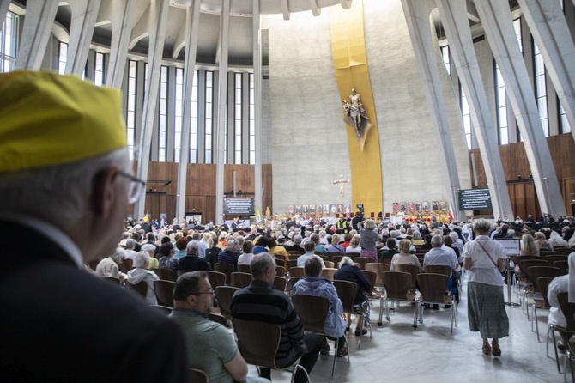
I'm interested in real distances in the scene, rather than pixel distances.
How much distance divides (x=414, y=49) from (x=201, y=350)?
22.8 metres

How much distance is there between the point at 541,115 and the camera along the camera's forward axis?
24531 mm

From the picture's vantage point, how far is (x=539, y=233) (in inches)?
389

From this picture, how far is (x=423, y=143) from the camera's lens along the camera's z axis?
27.0 meters

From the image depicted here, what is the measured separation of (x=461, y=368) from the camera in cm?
459

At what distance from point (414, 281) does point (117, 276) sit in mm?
4872

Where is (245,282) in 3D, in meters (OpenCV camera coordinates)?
(-0.64, 1.39, 6.21)

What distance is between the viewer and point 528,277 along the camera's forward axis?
7.11 metres

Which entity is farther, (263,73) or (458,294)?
(263,73)

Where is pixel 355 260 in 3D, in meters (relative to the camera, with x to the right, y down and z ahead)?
(1.44, 1.46, 8.53)

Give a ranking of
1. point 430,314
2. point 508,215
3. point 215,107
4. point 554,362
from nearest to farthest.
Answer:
point 554,362 < point 430,314 < point 508,215 < point 215,107

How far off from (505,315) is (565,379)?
116cm

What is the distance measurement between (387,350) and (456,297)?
10.7 feet

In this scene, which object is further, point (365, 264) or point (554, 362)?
point (365, 264)

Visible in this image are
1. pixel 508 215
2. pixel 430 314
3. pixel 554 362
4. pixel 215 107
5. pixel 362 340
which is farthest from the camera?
pixel 215 107

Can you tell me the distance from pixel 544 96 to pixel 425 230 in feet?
51.8

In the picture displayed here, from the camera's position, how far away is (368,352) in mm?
5246

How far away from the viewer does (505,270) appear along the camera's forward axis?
1037cm

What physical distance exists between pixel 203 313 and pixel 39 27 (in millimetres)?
16233

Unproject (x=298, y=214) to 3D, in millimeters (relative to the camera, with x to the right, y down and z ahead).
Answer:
(772, 1637, 29109)

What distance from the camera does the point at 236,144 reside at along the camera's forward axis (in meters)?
32.4

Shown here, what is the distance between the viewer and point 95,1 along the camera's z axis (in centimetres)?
1770
